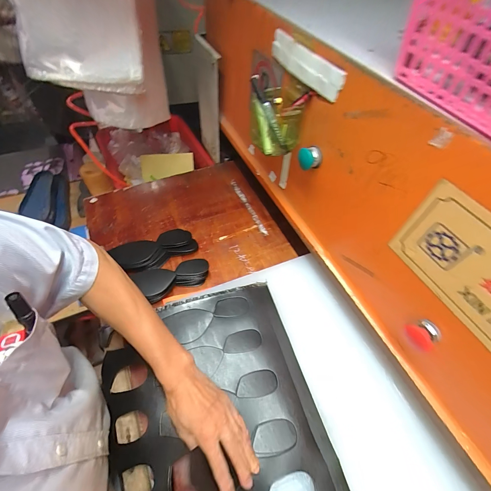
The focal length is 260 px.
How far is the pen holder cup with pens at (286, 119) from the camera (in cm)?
46.9
